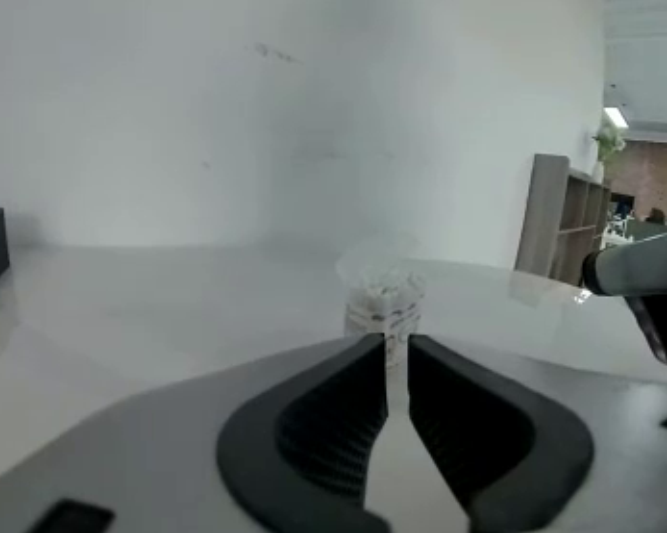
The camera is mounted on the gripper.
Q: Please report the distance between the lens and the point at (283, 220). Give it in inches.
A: 19.8 inches
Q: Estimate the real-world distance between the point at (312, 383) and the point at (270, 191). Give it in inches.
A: 17.0 inches
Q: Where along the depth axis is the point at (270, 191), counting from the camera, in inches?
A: 18.7 inches
